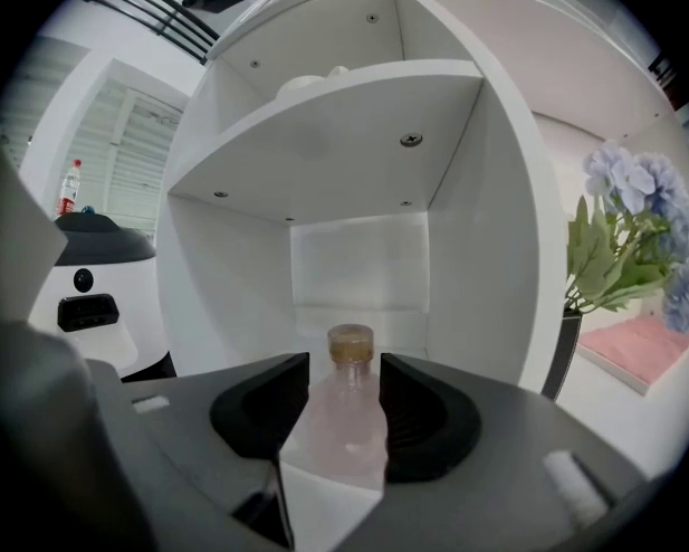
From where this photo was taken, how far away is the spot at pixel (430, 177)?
15.7 cm.
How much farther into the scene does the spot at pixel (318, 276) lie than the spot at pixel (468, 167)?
21.2 cm.
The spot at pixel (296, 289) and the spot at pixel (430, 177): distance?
29.2 cm.
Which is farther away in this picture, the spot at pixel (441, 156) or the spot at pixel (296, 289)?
The spot at pixel (296, 289).
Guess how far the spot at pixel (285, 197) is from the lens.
19.6 cm.
